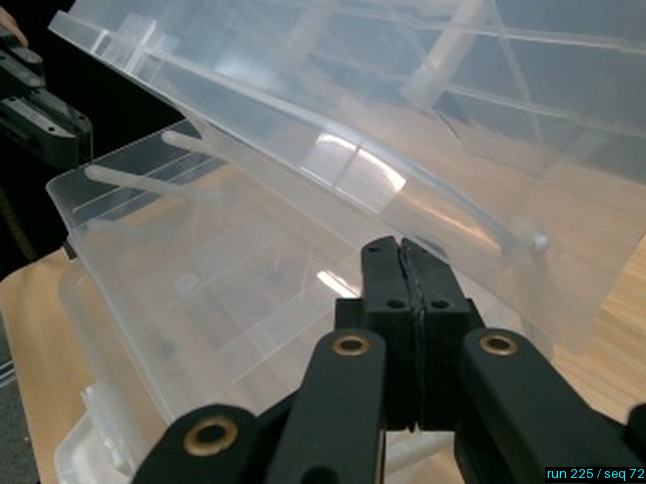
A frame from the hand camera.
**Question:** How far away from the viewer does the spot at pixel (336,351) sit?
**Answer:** 68 millimeters

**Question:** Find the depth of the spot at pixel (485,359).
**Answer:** 64 millimeters

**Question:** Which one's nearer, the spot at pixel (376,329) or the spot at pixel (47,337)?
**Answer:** the spot at pixel (376,329)

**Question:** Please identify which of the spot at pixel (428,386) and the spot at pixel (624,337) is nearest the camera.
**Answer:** the spot at pixel (428,386)

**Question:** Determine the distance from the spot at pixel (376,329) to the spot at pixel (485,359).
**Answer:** 20 millimeters

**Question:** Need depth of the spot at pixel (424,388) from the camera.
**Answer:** 77 millimeters

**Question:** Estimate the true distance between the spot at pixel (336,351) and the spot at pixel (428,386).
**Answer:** 21 millimeters

